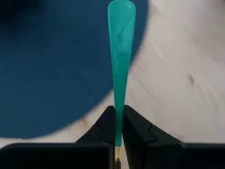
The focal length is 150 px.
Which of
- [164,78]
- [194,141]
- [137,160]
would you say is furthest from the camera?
[164,78]

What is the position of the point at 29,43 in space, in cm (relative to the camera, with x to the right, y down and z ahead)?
(-13.4, -6.6, 23.4)

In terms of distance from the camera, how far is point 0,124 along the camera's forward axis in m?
0.200

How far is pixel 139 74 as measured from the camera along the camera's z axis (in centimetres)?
18.9

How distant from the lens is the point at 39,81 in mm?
209

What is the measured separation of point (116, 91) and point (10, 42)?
237 millimetres

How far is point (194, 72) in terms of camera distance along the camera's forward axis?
0.583ft

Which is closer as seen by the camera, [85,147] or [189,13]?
[85,147]

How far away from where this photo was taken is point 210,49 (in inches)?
7.17

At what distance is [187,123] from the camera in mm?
164

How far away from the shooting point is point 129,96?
0.184 meters

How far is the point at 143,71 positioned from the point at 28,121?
0.162m

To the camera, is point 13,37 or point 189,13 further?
point 13,37

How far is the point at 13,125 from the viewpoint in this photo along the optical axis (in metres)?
0.196

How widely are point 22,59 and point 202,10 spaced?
0.260 m

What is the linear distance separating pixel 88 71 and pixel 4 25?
19.4 cm

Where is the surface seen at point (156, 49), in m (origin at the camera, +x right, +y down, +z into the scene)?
(0.054, -0.044, 0.195)
